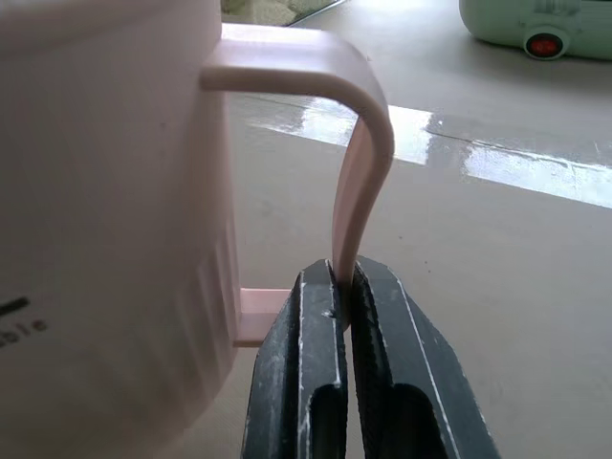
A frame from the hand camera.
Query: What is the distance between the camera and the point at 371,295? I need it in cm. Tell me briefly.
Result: 7.4 cm from the camera.
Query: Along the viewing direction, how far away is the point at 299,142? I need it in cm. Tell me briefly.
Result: Close to 24.3 cm.
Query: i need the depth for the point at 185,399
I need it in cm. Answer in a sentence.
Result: It's about 9.7 cm away.
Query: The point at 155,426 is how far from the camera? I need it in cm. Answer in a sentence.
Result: The depth is 9.5 cm.
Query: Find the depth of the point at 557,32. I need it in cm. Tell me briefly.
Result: Close to 26.4 cm.
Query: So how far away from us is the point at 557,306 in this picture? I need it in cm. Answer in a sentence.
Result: I'd estimate 13.6 cm.
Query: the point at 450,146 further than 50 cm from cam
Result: Nope.
